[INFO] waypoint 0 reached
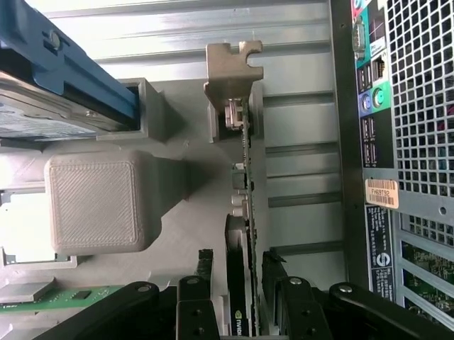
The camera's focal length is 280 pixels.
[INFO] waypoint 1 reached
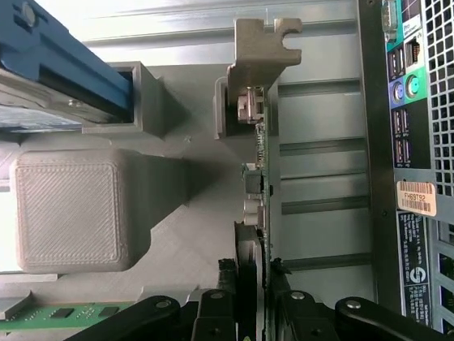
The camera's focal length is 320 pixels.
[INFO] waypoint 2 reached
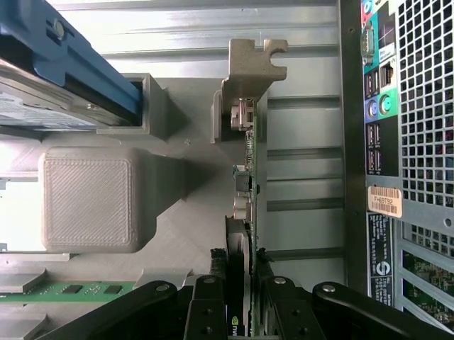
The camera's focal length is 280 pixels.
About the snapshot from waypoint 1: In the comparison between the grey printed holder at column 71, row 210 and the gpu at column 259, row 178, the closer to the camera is the grey printed holder.
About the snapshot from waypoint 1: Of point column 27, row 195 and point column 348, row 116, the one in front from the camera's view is point column 27, row 195.
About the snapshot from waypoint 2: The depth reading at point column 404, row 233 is 19.2 cm.
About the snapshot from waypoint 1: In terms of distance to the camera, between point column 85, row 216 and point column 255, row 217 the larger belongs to point column 255, row 217.
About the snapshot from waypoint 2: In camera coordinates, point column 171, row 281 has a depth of 20.0 cm.
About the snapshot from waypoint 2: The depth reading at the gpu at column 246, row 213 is 14.7 cm.
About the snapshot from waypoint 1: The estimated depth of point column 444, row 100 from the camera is 14.8 cm.
